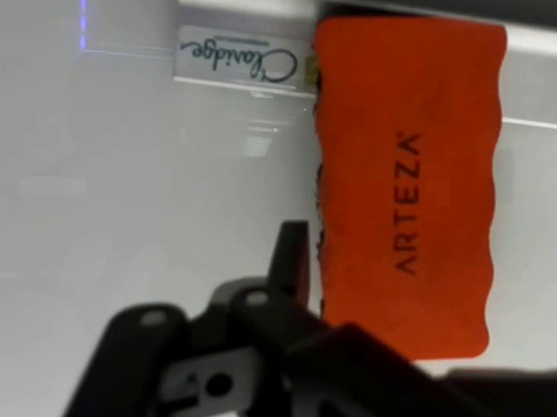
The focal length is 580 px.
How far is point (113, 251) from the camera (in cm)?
22.8
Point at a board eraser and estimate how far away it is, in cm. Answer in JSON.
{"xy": [407, 112], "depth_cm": 17.2}
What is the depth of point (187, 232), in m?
0.227
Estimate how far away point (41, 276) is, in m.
0.229
